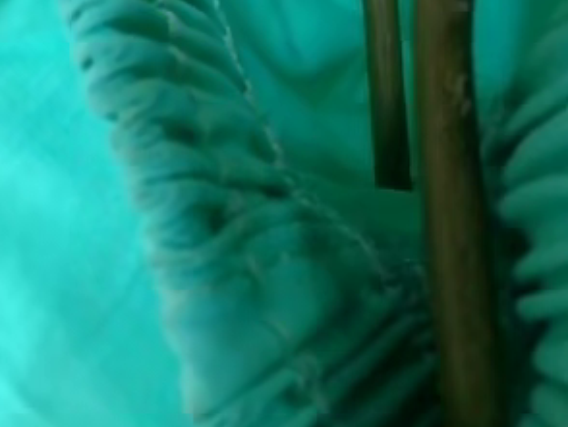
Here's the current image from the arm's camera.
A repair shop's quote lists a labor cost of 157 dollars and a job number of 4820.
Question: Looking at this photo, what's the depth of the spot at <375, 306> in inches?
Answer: 3 inches

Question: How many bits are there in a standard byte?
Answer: Eight bits

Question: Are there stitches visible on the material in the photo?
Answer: Yes, there are.

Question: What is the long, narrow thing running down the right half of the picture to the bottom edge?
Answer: It is a brown rod that looks like a wooden stick.

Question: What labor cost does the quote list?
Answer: 157 dollars

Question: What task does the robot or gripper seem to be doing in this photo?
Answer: It seems to be handling a piece of gathered fabric, perhaps a garment.

